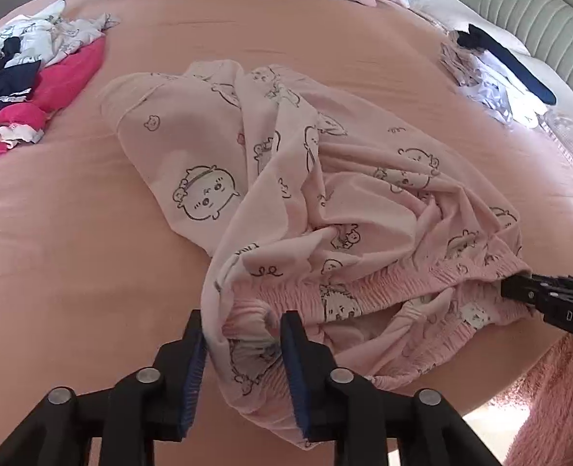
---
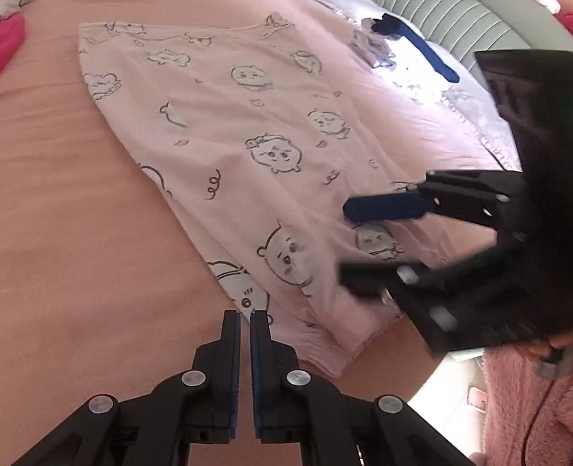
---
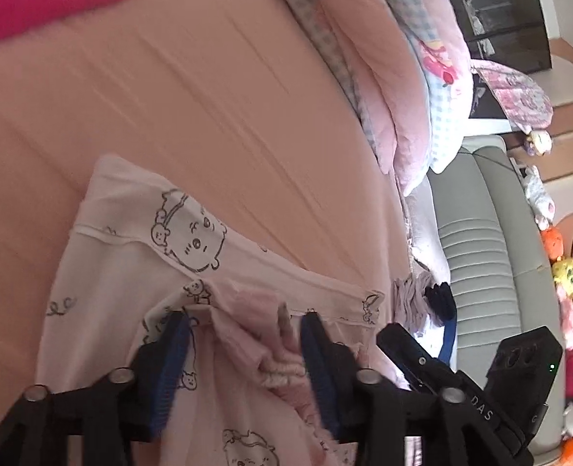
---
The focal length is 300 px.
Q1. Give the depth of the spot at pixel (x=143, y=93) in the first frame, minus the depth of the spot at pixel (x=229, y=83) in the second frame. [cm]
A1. -6.0 centimeters

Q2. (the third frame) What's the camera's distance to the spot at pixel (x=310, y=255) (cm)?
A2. 25.8 centimeters

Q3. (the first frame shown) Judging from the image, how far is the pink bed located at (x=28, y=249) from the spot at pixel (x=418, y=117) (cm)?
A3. 40.4 centimeters

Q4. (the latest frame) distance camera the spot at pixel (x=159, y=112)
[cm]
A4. 14.7 centimeters

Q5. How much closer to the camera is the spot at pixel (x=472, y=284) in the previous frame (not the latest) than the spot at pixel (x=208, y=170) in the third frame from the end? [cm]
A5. 6.7 centimeters

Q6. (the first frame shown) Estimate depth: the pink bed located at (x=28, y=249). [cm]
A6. 15.5 centimeters

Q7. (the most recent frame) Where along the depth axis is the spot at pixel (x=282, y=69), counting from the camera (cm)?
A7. 33.3 centimeters

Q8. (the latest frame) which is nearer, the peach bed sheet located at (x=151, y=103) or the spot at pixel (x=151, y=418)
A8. the spot at pixel (x=151, y=418)

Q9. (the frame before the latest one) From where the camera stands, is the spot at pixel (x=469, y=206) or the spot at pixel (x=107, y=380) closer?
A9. the spot at pixel (x=107, y=380)

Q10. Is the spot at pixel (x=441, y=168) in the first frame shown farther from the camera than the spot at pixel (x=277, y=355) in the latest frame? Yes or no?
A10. yes

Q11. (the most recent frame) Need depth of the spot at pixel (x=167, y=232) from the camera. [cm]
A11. 12.4 centimeters

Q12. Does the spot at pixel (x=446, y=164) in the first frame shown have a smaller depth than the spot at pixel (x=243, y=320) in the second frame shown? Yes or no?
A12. no

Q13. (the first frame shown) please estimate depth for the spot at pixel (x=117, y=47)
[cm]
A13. 32.7 centimeters

